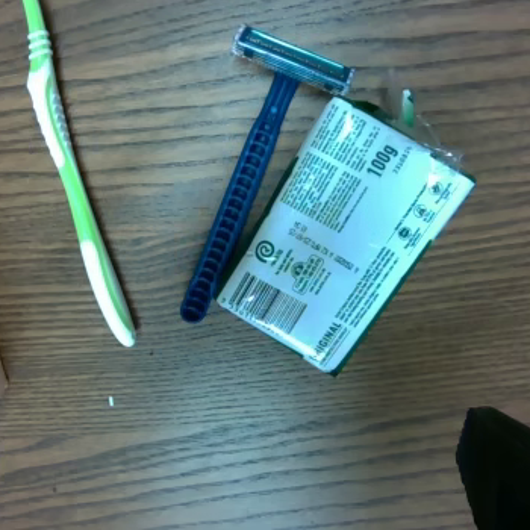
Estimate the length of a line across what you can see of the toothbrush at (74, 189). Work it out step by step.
Actual size ≈ 13.6 cm
Endpoints: (25, 18), (119, 341)
Size in the image = √((119 - 25)² + (341 - 18)²) = 336 px
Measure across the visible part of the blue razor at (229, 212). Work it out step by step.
Actual size ≈ 11.3 cm
Endpoints: (185, 319), (298, 48)
Size in the image = √((298 - 185)² + (319 - 48)²) = 294 px
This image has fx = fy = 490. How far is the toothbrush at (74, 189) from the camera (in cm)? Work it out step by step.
Depth = focal length · actual size / size in the image = 490 · 13.6 / 336 = 19.8 cm
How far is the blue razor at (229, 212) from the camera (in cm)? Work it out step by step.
Depth = focal length · actual size / size in the image = 490 · 11.3 / 294 = 18.8 cm
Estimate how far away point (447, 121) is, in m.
0.185
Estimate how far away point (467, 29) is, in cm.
17.7
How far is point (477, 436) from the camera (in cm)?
8.8
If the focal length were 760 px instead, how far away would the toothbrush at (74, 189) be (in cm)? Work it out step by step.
Depth = focal length · actual size / size in the image = 760 · 13.6 / 336 = 30.8 cm
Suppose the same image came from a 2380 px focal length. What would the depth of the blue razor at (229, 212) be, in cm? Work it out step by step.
Depth = focal length · actual size / size in the image = 2380 · 11.3 / 294 = 91.5 cm
